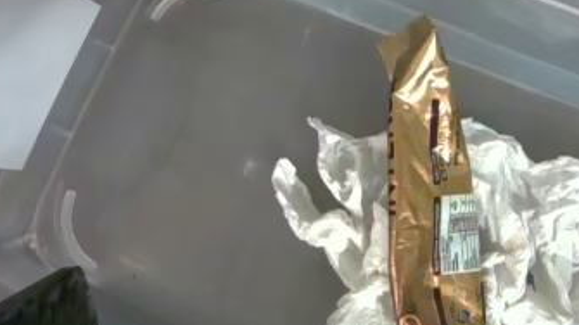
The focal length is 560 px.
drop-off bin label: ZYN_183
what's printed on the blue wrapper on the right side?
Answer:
There's no blue wrapper there; the one on the right is shiny gold with dark print and a pale label panel.
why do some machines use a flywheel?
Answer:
A flywheel stores rotational energy and smooths out changes in speed.
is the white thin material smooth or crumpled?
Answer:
crumpled
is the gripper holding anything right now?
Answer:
No, the dark tip at the lower left doesn't appear to be holding anything.
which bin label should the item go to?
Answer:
ZYN_183
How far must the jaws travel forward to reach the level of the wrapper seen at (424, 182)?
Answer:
0.105 metres.
